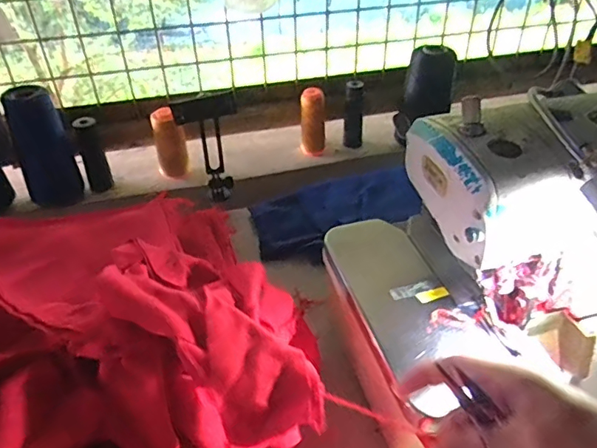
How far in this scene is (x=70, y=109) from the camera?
2.650ft

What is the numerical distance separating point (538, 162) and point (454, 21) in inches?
25.64

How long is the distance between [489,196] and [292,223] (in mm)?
361

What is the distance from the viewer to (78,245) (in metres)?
0.526

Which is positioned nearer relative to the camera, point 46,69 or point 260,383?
point 260,383

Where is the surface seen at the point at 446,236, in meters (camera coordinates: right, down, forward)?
(0.113, 0.009, 0.384)

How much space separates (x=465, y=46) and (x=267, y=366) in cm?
80.8

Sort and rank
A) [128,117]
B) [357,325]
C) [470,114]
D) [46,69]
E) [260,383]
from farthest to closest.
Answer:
1. [128,117]
2. [46,69]
3. [357,325]
4. [470,114]
5. [260,383]

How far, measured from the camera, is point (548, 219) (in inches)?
14.37

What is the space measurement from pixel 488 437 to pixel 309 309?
12.70 inches

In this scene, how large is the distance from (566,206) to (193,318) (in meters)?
0.269

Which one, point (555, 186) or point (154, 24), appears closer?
point (555, 186)

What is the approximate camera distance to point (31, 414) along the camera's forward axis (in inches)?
12.66

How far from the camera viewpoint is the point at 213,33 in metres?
0.796

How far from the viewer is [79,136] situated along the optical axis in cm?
76.9

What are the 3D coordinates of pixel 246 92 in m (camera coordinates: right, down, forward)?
(-0.089, -0.224, 0.864)

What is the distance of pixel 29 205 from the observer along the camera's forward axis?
798mm

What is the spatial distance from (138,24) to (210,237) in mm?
400

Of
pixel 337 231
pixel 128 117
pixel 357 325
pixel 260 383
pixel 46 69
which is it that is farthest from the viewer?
pixel 128 117

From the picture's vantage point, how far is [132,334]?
13.50 inches

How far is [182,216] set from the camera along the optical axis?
58.4 cm

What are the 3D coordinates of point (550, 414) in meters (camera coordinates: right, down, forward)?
(0.124, 0.093, 0.245)
